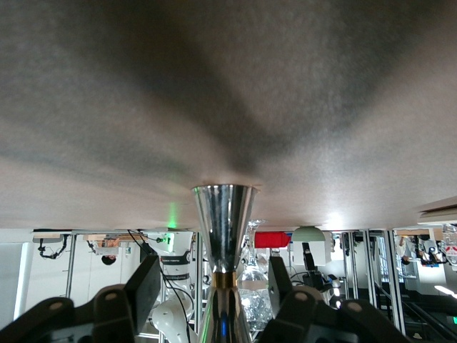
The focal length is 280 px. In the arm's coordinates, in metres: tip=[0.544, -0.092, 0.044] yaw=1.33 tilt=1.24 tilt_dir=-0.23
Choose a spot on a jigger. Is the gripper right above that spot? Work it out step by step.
Jigger: pixel (223, 236)
Where the gripper would land: (213, 279)
Error right in the picture ≈ 0.008 m
Error up in the picture ≈ 0.015 m
Picture right, in the arm's axes = (cos(yaw), sin(yaw)) = (cos(1.33), sin(1.33)) = (0.238, 0.971)
Picture up, in the arm's axes = (-sin(yaw), cos(yaw)) = (-0.971, 0.238)
Move = error right × picture right + error up × picture up = 0.008 × (0.238, 0.971) + 0.015 × (-0.971, 0.238) = (-0.013, 0.011) m
New position = tip + move = (0.544, -0.092) + (-0.013, 0.011) = (0.531, -0.081) m
Distance to move = √((-0.013)² + 0.011²) = 0.017 m
Lined up (within 0.02 m)? 0.017 < 0.02, so yes
